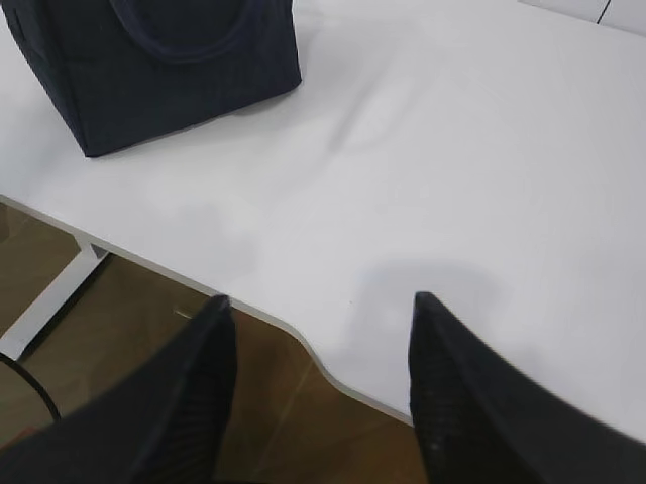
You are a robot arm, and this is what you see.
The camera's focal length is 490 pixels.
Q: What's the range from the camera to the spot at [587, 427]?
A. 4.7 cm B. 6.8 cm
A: B. 6.8 cm
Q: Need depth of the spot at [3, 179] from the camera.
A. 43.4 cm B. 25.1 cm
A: A. 43.4 cm
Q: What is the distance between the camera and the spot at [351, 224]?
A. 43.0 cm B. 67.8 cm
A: A. 43.0 cm
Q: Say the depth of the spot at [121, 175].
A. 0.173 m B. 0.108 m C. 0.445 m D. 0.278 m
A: C. 0.445 m
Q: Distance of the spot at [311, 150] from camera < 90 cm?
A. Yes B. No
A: A. Yes
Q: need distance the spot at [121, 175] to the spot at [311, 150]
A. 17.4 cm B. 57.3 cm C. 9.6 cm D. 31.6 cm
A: A. 17.4 cm
